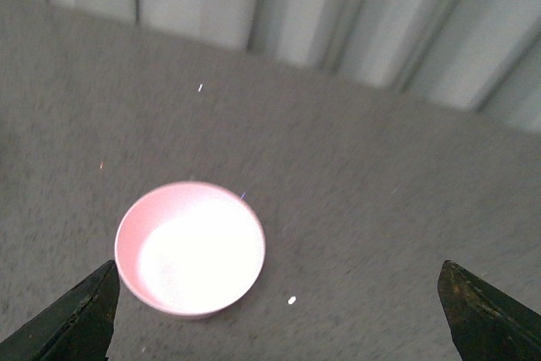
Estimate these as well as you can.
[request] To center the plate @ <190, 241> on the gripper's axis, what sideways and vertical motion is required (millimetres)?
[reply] left 56 mm, down 166 mm
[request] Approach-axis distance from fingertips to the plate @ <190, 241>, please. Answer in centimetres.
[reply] approximately 22.0 cm
